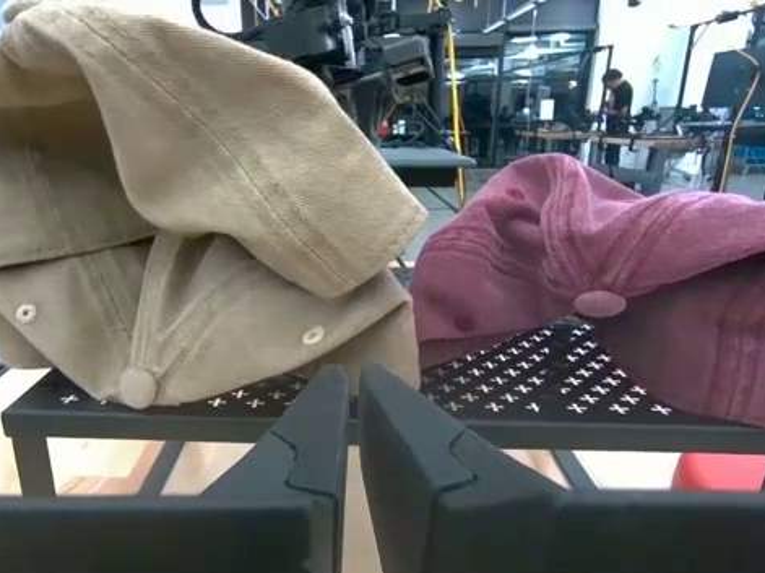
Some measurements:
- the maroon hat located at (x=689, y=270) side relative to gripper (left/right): right
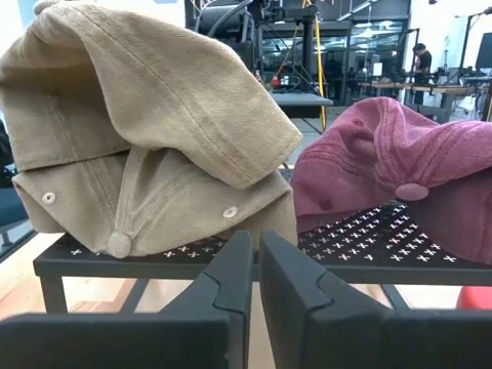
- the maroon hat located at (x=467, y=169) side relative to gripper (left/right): right
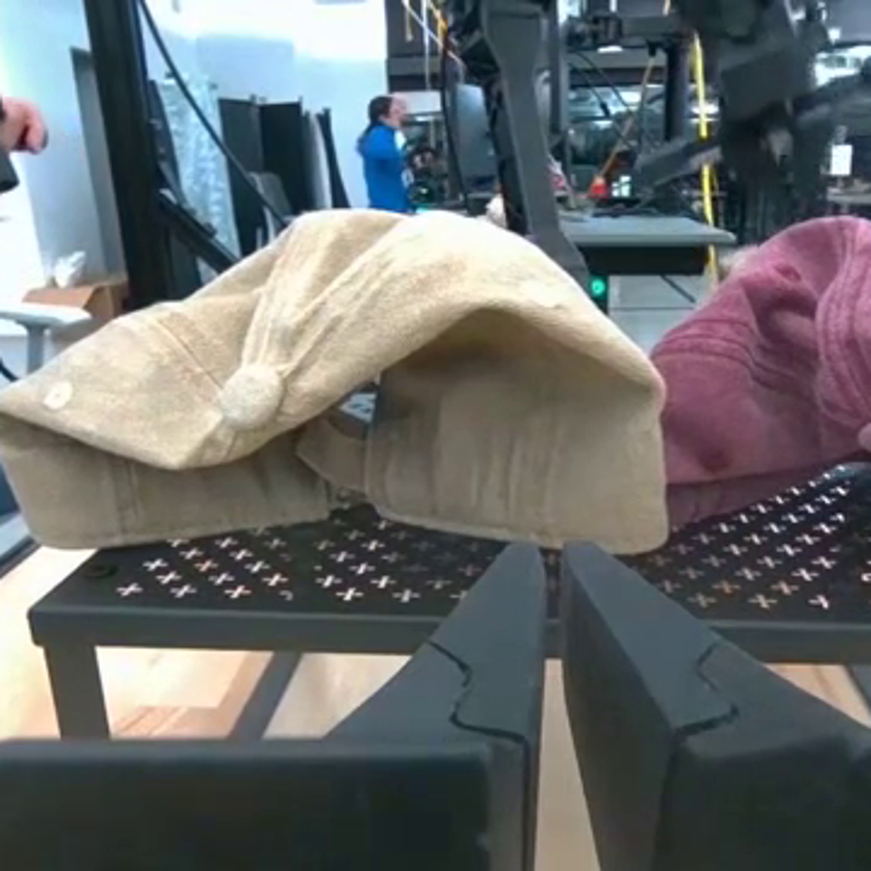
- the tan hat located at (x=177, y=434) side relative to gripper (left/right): left
